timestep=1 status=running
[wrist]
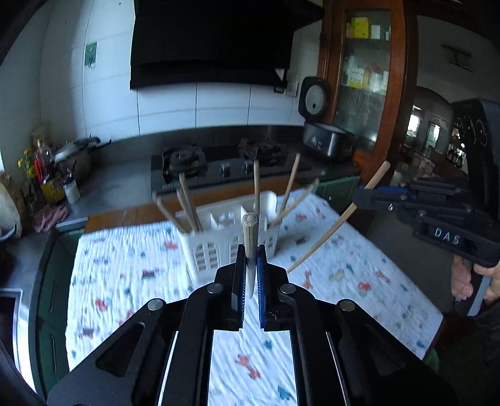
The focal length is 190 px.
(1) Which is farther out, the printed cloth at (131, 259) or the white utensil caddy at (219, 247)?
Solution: the printed cloth
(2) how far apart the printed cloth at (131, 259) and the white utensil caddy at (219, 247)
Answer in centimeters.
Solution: 24.3cm
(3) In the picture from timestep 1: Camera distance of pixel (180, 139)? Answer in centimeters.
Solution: 98.4cm
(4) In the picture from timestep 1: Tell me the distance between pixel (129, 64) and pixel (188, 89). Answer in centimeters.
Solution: 37.8cm
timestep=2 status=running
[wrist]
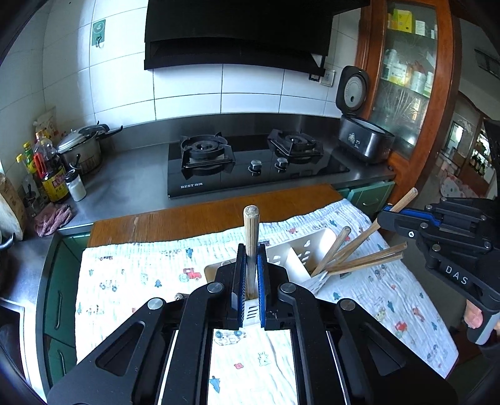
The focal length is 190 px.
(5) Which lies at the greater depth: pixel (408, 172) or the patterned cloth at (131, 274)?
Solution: pixel (408, 172)
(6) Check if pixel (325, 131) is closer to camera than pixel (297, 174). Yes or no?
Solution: no
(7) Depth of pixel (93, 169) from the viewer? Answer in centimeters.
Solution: 63.7cm
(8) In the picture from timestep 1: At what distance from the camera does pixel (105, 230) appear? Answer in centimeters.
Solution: 42.9cm
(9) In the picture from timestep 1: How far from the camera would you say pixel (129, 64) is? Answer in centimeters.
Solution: 63.7cm
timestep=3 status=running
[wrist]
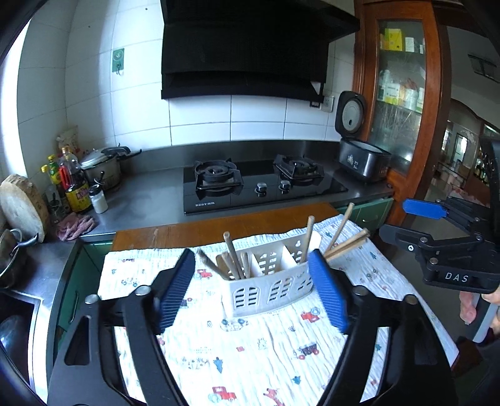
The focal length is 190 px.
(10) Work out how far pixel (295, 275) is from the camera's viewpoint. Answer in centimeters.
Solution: 29.6cm
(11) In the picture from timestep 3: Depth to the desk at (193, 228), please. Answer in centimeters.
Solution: 56.9cm
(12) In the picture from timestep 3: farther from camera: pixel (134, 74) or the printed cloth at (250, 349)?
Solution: pixel (134, 74)
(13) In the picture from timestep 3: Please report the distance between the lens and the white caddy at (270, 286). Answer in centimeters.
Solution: 28.8cm
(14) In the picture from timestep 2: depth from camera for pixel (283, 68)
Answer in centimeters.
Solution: 77.1cm
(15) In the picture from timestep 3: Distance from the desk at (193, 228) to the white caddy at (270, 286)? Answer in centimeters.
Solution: 35.3cm
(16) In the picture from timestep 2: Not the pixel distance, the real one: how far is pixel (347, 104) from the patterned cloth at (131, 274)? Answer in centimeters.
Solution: 119.7cm
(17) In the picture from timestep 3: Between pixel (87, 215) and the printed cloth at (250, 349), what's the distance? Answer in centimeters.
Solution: 71.4cm
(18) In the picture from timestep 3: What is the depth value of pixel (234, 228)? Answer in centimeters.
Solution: 57.4cm
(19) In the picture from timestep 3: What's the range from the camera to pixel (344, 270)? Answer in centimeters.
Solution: 43.6cm
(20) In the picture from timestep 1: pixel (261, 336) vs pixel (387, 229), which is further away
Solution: pixel (387, 229)
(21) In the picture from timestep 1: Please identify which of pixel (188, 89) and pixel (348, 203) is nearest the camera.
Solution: pixel (188, 89)
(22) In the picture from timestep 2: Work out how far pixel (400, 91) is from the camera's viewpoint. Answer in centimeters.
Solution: 72.7cm
